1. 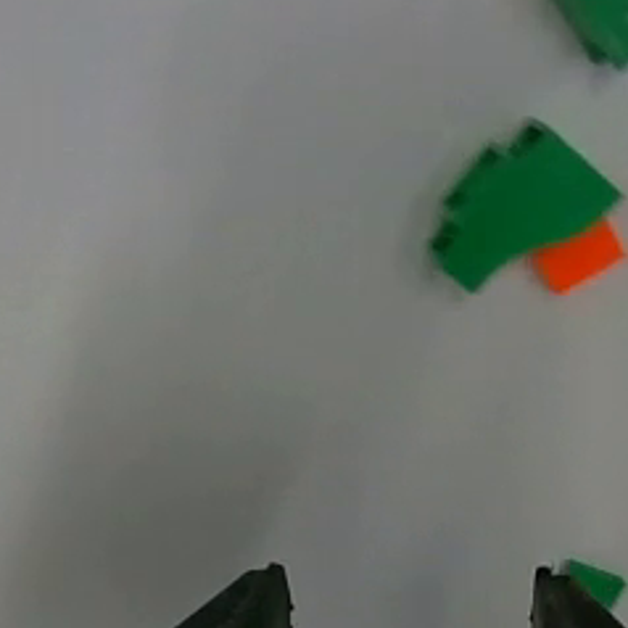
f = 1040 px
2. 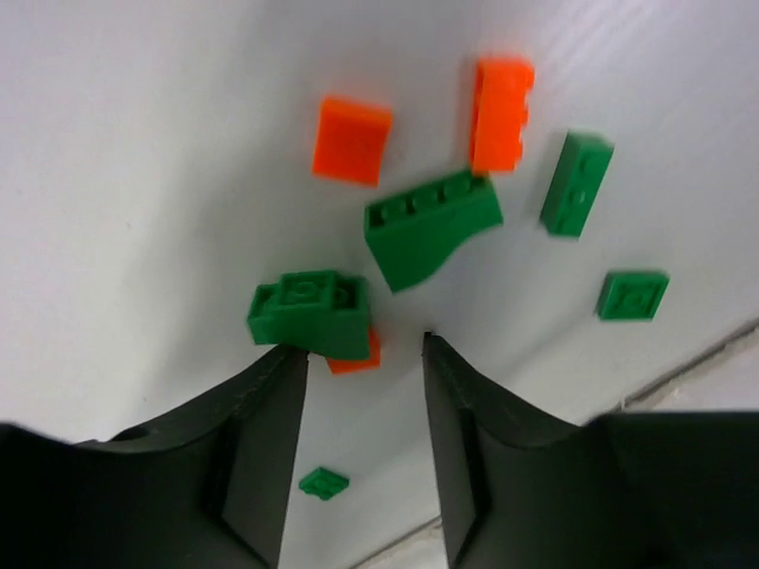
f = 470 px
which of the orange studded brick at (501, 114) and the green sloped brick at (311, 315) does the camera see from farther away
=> The green sloped brick.
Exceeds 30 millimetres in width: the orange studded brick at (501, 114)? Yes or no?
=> No.
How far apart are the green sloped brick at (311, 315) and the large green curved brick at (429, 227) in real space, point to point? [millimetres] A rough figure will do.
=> Approximately 40 millimetres.
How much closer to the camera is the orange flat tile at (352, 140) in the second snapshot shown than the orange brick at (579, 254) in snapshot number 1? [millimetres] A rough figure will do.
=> 95 millimetres.
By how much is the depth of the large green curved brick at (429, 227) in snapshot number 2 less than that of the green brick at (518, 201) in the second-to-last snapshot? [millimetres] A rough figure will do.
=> 79 millimetres.
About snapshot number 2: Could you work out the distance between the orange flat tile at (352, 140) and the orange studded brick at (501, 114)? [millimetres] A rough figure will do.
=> Approximately 33 millimetres.
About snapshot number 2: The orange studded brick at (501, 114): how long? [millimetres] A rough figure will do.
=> Approximately 25 millimetres.
